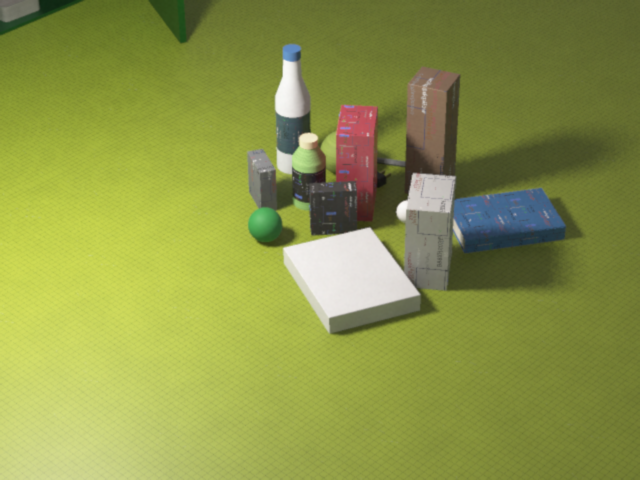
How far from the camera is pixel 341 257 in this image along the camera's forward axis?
7.697ft

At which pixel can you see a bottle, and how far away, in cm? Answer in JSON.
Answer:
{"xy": [307, 169], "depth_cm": 246.3}

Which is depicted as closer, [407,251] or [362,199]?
[407,251]

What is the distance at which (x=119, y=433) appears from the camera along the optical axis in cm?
206.4

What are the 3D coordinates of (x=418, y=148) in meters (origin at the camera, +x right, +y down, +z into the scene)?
(0.165, -0.153, 2.487)

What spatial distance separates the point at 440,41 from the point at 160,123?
624 mm

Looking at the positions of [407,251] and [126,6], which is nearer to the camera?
[407,251]

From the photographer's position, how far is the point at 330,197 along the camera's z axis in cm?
240.8

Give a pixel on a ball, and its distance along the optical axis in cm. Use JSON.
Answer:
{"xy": [265, 224], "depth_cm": 239.8}

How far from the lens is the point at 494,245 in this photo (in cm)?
241.0

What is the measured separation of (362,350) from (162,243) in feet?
1.392

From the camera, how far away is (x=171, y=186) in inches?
101.33

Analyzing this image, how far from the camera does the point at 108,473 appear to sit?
200.0cm

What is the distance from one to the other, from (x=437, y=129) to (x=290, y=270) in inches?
13.58

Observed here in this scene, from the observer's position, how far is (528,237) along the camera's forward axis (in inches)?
95.14

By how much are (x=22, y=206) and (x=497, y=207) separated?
0.802m

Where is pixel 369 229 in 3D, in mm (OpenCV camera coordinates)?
(80, -17, 2408)

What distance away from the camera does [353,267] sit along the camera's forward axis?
2324 millimetres

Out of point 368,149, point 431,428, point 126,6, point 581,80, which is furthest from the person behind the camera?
point 126,6
